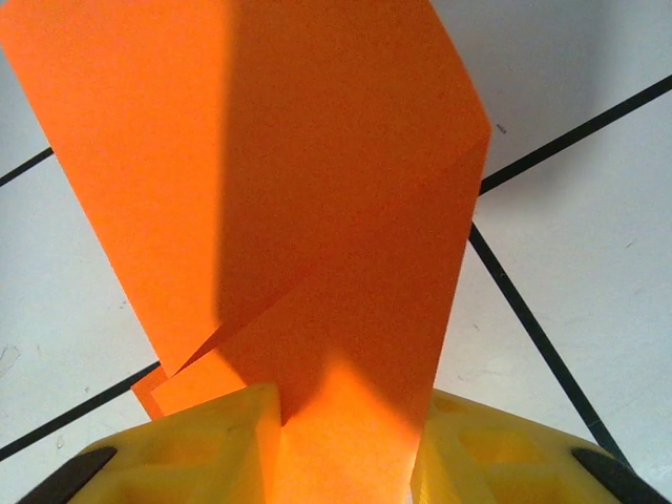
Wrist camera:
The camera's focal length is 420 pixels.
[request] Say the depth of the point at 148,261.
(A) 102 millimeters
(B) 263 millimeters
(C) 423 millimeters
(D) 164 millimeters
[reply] A
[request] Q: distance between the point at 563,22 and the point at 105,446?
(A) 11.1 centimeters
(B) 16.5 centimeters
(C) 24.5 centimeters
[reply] B
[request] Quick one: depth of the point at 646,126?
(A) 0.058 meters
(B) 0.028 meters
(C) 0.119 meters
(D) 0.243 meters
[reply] C
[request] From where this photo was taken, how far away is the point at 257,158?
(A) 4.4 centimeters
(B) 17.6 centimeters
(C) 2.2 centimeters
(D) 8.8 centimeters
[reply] D
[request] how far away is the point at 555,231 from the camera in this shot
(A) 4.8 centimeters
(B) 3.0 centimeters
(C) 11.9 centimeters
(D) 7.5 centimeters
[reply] C
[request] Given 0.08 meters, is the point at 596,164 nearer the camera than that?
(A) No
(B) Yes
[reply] A
